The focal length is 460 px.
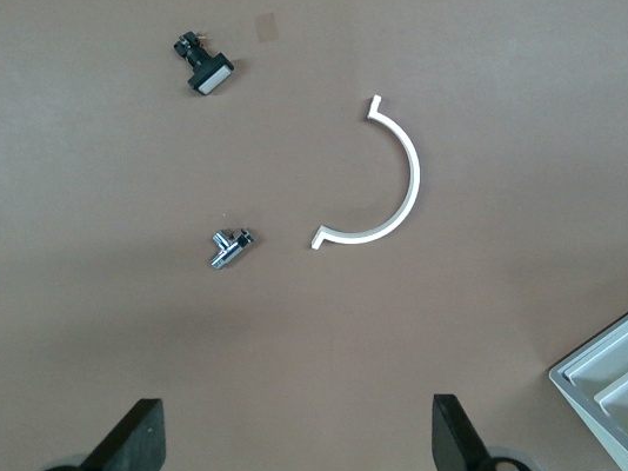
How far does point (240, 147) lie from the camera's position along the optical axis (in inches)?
21.65

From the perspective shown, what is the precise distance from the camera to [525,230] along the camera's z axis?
1.860ft

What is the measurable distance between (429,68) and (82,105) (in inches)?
16.15

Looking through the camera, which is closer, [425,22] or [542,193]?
[425,22]

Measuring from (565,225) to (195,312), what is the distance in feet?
1.590

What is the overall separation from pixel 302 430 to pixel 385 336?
176 millimetres

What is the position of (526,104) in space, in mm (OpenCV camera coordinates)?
(255, -158, 536)

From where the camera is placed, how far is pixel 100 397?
616 millimetres

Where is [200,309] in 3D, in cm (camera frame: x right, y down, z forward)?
(-14.5, 9.5, 59.1)

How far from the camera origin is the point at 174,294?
58.8cm

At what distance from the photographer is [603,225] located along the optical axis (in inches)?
22.23

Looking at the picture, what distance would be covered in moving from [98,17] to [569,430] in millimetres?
804

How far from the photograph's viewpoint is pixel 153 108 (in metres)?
0.542

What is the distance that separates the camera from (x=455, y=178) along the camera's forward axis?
55.5cm

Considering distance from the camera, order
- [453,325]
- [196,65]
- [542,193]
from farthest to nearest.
[453,325], [542,193], [196,65]

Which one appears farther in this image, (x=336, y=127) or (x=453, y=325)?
(x=453, y=325)

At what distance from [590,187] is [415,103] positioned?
247mm

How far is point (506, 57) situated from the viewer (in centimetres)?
52.6

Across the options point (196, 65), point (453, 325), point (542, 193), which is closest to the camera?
point (196, 65)

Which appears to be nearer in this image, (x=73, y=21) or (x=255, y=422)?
(x=73, y=21)

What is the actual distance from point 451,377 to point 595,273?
232 mm

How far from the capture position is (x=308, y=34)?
20.62 inches

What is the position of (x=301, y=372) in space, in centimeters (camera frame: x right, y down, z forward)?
(-1.6, 18.2, 60.8)
